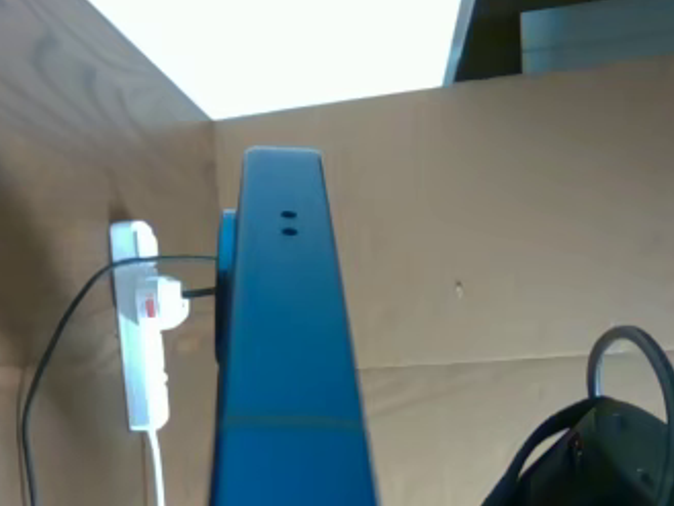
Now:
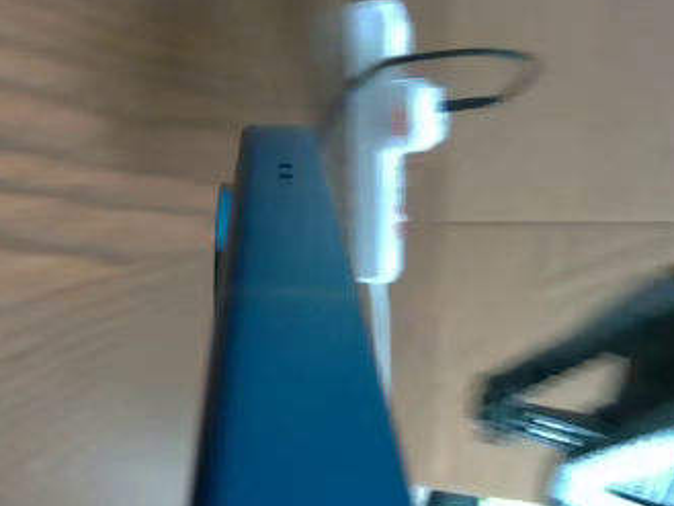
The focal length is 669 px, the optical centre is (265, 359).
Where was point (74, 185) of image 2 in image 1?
out of view
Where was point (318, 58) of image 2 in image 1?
[81, 265]
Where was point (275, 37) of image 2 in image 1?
[38, 257]
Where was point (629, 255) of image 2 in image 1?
[378, 391]
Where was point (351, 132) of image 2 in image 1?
[118, 313]
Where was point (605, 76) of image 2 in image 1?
[340, 258]
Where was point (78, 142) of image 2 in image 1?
out of view
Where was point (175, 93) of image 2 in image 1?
out of view
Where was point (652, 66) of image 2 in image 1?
[371, 250]
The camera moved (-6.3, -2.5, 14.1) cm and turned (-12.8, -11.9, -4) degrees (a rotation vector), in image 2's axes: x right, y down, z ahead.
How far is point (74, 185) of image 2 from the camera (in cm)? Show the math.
Match in image 1: out of view, so can't triangulate
Depth ≈ 21.8 cm
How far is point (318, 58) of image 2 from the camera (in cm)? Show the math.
Match in image 1: (81, 265)
Lens distortion: small
With the camera's turn undone = (81, 265) rotated by (12.8, 11.9, 4) degrees = (231, 102)
Disparity in x = 231 - 318 = -87 px
Pixels from centre = 231 - 265 = -34 px
Depth = (focal length * move right - pixels from centre * move ahead) / disparity = (669 * (-6.3) - (-34) * 14.1) / (-87) = (-4214.7 - (-479.4)) / (-87) = -3735.3 / (-87) = 42.9 cm
